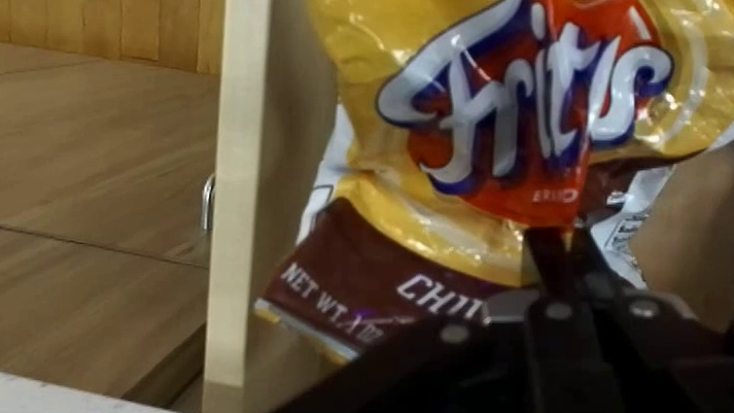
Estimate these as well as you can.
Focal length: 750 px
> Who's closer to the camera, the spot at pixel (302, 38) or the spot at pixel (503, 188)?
spot at pixel (503, 188)
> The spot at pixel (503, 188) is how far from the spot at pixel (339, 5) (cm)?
5.3
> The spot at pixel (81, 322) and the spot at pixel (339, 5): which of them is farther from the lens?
spot at pixel (81, 322)
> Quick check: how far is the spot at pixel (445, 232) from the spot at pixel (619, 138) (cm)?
4.3
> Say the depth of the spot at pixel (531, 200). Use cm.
16.1
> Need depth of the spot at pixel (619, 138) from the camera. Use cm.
15.5
